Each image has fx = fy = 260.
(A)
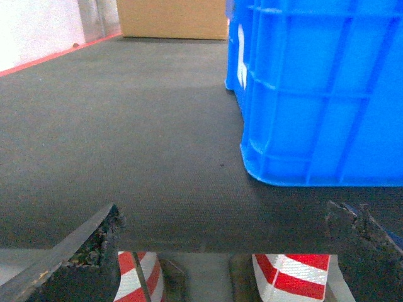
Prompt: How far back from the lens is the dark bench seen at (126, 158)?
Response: Somewhere near 27.4 cm.

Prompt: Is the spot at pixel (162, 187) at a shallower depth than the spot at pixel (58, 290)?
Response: No.

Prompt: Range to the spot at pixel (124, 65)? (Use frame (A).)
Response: Close to 67.0 cm.

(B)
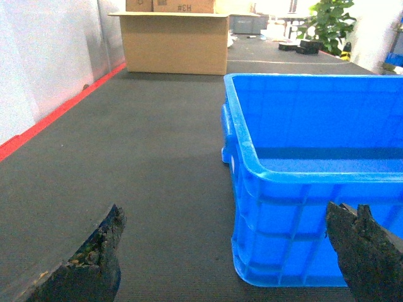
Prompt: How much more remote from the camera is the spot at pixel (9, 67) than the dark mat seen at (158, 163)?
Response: About 9.7 cm further away.

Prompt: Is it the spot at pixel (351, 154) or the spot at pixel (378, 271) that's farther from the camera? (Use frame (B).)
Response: The spot at pixel (351, 154) is deeper.

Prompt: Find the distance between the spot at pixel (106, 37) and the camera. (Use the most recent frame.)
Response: 115.3 cm, roughly.

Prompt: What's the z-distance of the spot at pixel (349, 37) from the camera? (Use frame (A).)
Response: Roughly 16.3 cm from the viewpoint.

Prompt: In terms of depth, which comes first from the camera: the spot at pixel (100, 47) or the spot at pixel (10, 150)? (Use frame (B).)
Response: It's the spot at pixel (10, 150).

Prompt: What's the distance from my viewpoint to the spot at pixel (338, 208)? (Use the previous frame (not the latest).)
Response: I'd say 9.4 cm.

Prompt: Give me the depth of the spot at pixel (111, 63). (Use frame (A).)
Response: Roughly 68.2 cm.

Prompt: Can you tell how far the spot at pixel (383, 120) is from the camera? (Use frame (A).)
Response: It's about 19.4 cm away.

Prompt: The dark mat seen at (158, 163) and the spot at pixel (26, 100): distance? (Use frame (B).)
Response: Straight line: 44.9 cm.

